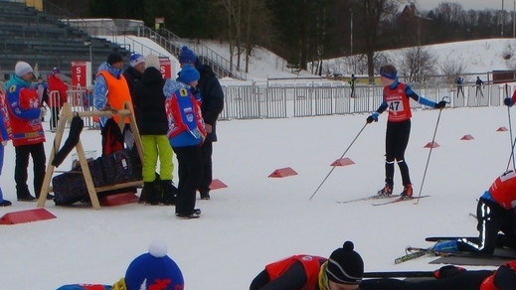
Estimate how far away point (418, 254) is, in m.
8.312
